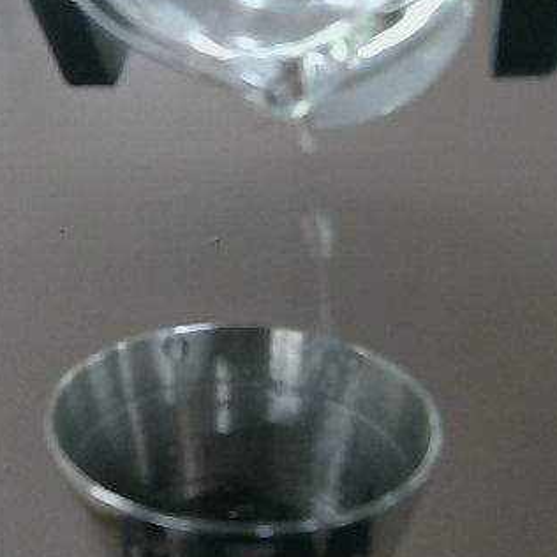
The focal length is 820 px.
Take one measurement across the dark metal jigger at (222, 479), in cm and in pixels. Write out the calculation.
True span: about 3.9 cm
Edges: (69, 479), (427, 479)
Apparent span = 427 - 69 = 358 px
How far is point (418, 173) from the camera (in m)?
0.494
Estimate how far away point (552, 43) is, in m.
0.103
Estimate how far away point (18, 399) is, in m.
0.384
